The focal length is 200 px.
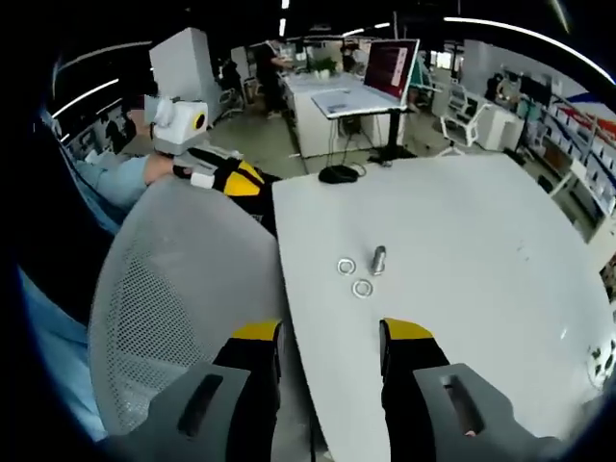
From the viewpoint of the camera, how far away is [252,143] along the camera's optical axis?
8.452ft

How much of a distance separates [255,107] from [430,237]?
15.452 ft

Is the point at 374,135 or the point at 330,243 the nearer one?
the point at 330,243

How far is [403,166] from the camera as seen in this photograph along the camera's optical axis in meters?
0.604

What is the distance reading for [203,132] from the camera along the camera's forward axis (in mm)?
250

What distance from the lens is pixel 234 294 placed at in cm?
28.4

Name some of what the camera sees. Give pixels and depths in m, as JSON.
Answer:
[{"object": "cylinder", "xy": [379, 259], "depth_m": 0.337}, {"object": "washers", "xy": [347, 266], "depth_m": 0.387}]

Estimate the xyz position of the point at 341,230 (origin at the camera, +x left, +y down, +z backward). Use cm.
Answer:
(-4.2, -0.1, -44.8)

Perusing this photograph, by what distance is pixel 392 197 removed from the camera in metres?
0.507

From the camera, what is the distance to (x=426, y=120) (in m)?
2.758

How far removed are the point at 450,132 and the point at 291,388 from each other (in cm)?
233.8

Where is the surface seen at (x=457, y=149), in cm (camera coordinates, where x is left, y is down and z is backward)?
(-170.0, -102.0, -200.2)

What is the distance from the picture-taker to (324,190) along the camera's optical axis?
546 millimetres

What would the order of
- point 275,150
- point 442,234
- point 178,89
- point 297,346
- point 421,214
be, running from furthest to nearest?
point 178,89 > point 275,150 > point 421,214 > point 442,234 > point 297,346

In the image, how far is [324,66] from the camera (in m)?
2.260

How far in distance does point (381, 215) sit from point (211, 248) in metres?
0.370

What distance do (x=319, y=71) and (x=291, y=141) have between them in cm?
111.7

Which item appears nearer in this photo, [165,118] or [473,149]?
[165,118]
